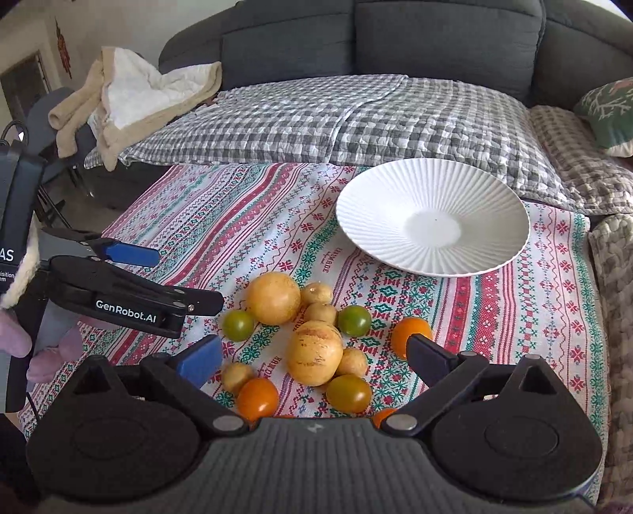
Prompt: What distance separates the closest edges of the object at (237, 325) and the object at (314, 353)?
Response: 5.9 cm

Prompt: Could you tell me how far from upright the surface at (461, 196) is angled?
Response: 66 deg

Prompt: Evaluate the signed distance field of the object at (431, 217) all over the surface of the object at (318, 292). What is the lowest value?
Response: 4.4 cm

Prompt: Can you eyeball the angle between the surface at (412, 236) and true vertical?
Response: 82 deg

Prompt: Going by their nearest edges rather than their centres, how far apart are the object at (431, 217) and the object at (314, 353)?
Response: 7.9 cm

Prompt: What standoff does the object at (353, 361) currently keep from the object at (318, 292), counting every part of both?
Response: 5.5 cm

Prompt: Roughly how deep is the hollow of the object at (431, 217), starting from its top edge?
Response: 3.4 cm

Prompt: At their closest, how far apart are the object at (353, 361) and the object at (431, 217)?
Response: 7.4 cm

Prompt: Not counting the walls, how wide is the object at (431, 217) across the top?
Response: 19.5 cm

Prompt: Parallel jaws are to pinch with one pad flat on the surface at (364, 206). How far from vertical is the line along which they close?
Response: 29 deg

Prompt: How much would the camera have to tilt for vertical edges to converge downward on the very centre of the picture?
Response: 46 deg

